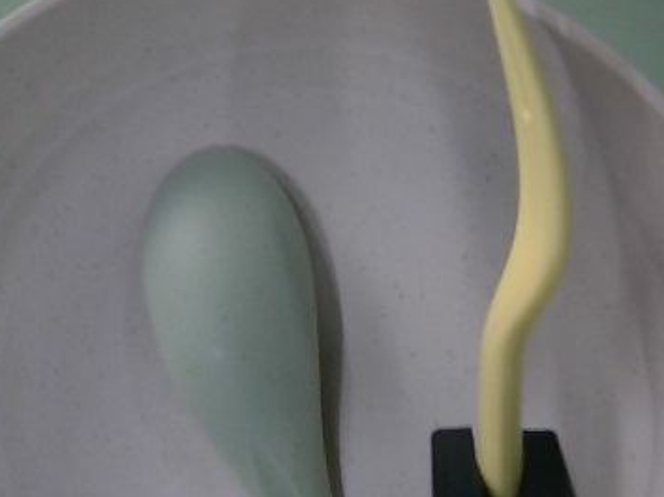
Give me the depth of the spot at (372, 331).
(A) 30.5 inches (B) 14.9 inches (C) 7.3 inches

C

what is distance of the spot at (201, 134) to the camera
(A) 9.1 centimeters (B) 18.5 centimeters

B

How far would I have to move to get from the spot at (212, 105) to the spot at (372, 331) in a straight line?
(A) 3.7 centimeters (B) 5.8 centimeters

B

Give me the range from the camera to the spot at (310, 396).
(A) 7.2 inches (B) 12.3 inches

A

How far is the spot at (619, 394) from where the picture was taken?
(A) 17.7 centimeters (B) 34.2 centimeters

A

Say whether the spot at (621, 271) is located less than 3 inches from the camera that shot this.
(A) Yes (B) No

B

